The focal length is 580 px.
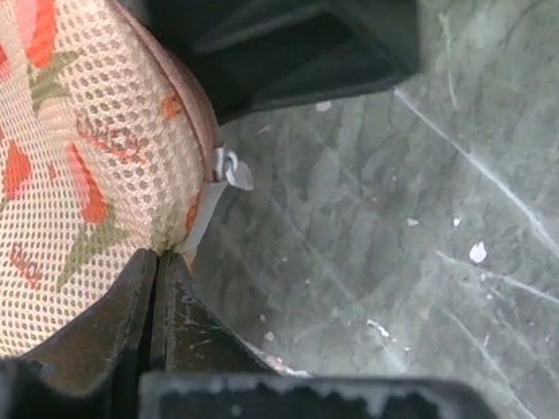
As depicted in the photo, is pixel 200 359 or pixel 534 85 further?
pixel 534 85

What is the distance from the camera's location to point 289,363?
26.6cm

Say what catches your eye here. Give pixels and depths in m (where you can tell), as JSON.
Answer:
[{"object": "small white tag", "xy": [231, 169]}, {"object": "bag", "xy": [22, 138], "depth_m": 0.180}]

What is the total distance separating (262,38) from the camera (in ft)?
0.436

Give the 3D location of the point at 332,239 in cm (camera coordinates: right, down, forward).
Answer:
(2.3, 1.4, 27.1)

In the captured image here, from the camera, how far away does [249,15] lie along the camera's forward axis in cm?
12.3

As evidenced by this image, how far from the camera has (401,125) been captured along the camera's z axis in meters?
0.274

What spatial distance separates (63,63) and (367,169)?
0.167 meters

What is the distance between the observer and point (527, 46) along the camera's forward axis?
10.64 inches

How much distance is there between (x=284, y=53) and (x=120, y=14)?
0.127 feet

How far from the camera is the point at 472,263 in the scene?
0.853 ft

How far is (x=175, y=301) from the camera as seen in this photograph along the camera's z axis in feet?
0.339

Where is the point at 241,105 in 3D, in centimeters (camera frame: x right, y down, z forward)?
(-1.0, -2.7, 15.3)

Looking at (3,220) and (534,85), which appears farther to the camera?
(534,85)

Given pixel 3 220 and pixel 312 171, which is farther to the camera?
pixel 312 171

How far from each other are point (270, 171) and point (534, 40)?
127 mm

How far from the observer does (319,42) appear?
0.430 ft
